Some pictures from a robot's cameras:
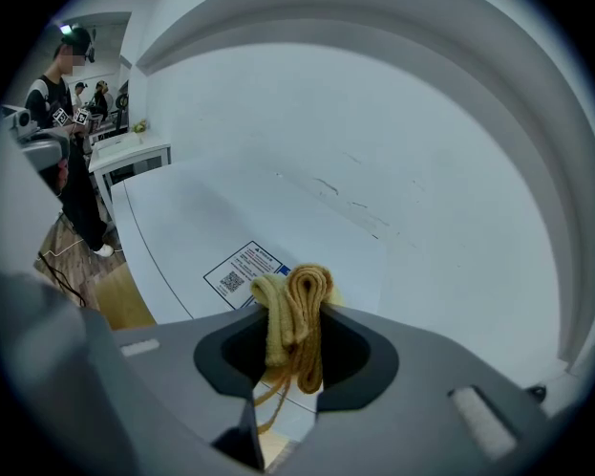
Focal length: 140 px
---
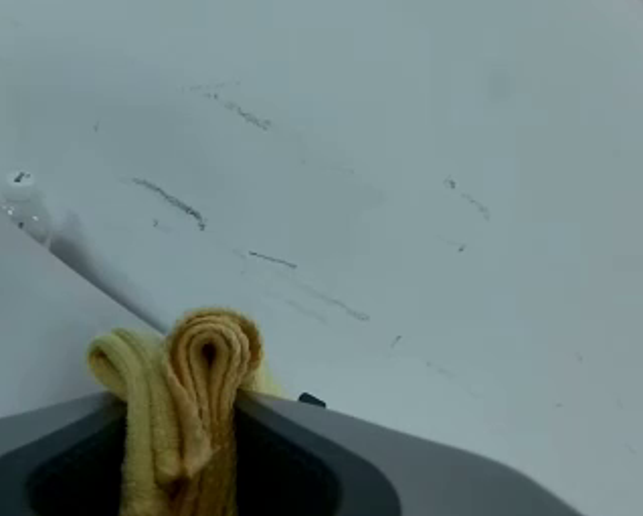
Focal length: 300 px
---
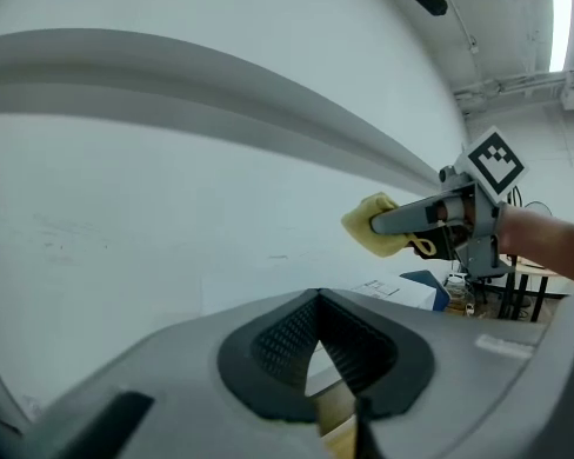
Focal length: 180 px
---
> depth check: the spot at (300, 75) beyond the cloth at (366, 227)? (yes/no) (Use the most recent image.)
Yes
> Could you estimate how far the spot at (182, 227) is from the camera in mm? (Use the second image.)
253 mm
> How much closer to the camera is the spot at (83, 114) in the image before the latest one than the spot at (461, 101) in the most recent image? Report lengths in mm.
1389 mm
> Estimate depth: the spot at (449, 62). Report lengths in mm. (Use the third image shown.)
1061 mm
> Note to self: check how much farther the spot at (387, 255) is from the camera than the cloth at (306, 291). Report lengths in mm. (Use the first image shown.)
293 mm
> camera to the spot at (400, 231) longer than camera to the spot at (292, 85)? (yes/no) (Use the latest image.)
No
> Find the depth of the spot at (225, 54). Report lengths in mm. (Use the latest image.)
299 mm
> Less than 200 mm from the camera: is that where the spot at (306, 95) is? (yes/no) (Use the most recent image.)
No
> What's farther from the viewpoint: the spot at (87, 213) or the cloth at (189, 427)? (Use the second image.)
The spot at (87, 213)
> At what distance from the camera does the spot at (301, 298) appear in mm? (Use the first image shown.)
95 mm
